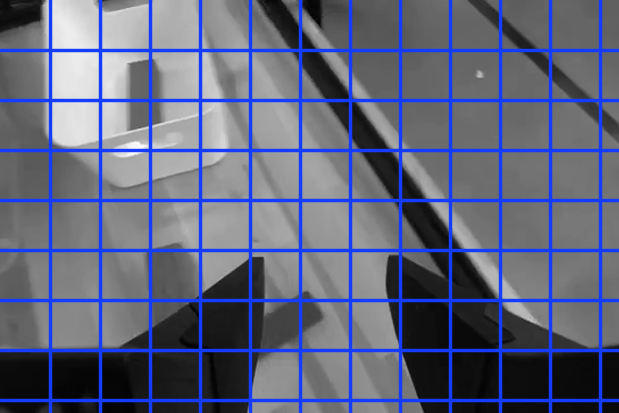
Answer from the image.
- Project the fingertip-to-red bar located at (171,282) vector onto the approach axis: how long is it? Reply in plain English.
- Roughly 15.1 cm.
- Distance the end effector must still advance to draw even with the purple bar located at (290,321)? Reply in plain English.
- That'd be 14.3 cm.
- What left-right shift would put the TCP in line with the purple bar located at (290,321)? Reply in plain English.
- Close to 1.5 cm to the left.
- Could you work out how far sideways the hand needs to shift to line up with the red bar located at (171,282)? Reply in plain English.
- About 10.7 cm to the left.
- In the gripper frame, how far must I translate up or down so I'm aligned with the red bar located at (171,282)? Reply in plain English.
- 9.9 cm down in the wrist view.
